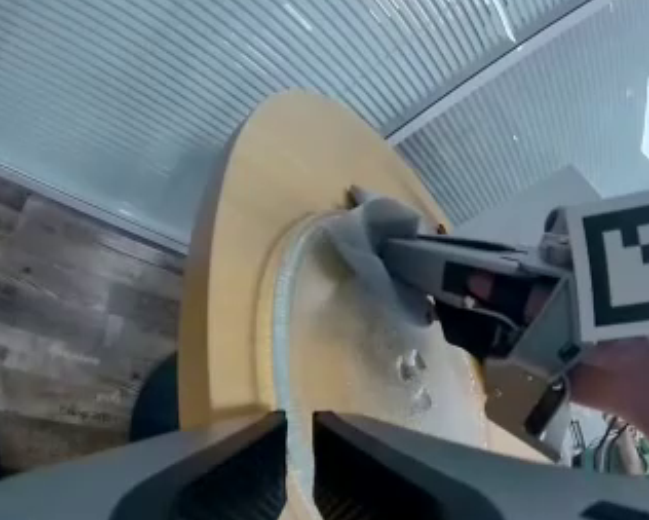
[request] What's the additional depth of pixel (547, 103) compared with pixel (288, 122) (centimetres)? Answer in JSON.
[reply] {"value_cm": 44}
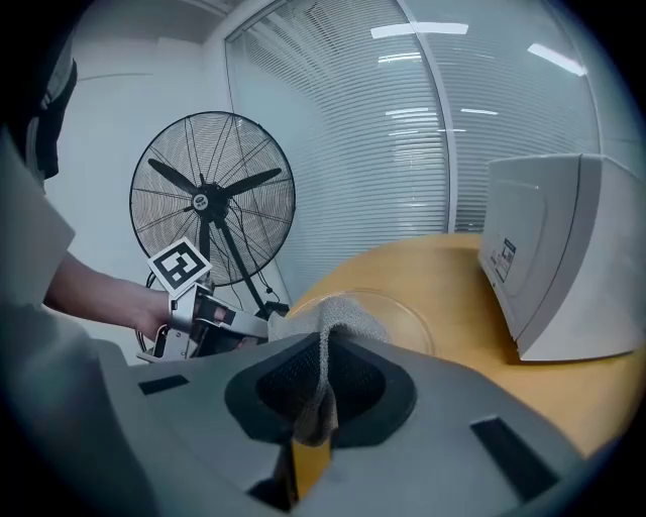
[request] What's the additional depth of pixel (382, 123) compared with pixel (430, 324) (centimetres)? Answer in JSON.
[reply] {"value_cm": 28}
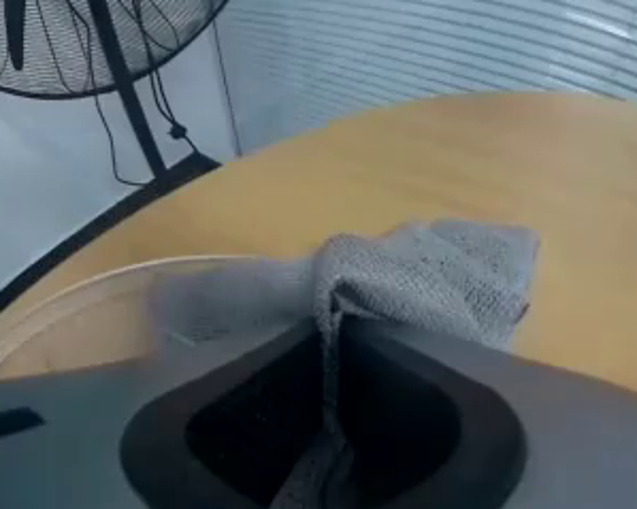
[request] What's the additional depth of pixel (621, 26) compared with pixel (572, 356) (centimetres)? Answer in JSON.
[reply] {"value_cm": 14}
